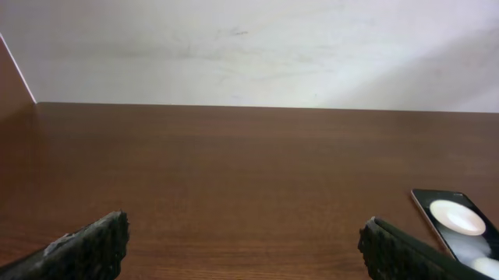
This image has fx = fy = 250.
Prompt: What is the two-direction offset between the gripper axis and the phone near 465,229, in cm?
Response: right: 25 and down: 15

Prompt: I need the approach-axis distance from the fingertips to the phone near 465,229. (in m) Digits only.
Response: 0.15

